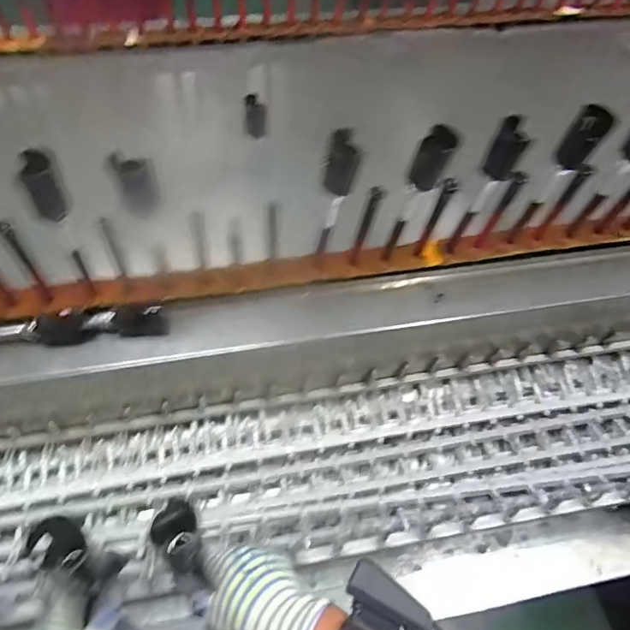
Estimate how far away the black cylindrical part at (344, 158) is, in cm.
57.4
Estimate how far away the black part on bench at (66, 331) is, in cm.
68.5
